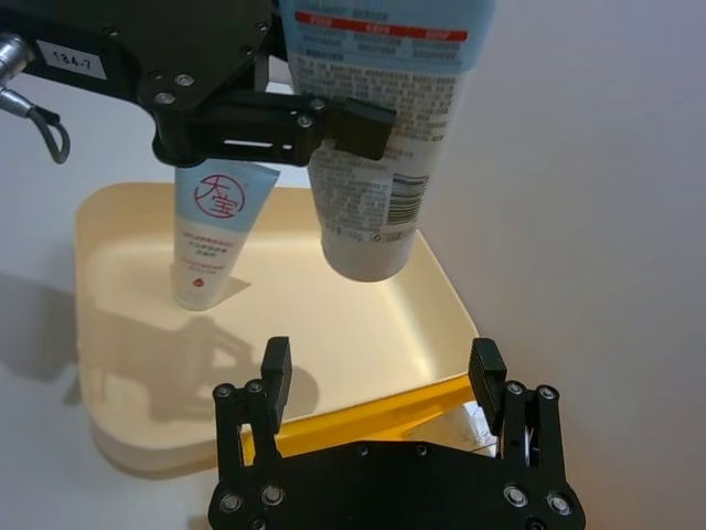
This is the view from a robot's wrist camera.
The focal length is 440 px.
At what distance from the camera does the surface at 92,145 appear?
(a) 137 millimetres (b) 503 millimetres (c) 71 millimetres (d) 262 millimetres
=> b
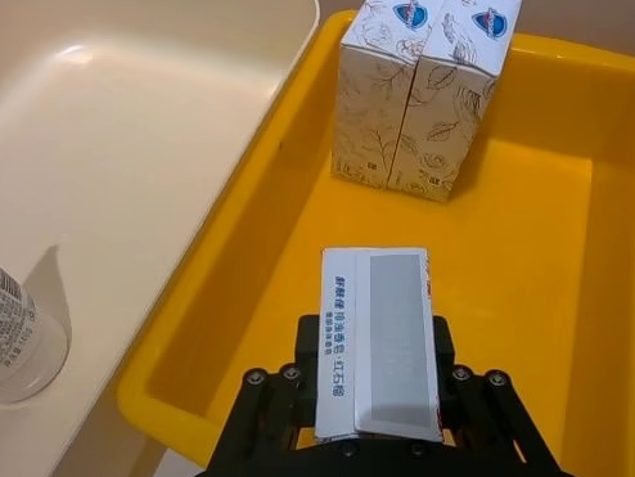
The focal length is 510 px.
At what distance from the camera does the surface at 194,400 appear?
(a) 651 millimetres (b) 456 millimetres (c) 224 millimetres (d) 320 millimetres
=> c
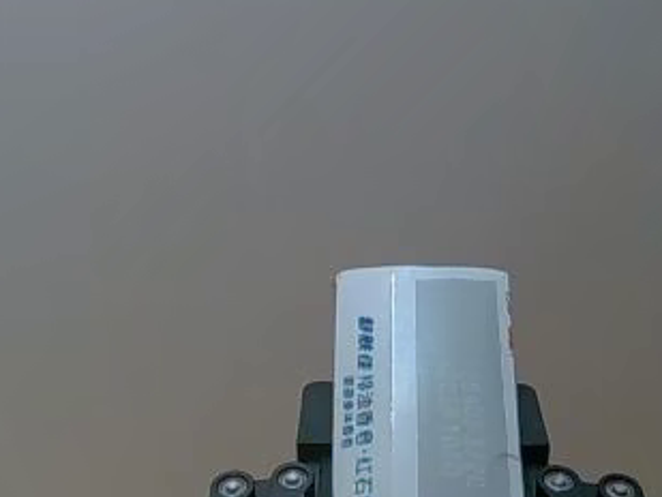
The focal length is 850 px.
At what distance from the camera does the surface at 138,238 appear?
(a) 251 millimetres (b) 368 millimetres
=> b
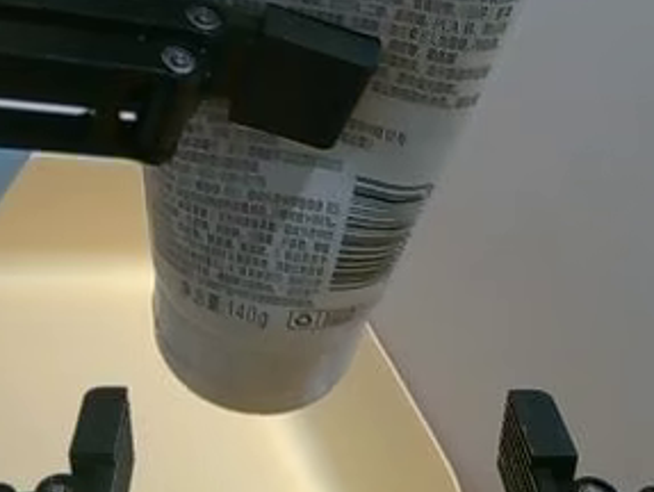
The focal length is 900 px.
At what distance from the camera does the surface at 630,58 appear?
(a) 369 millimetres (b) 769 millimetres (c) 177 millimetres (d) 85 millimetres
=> a
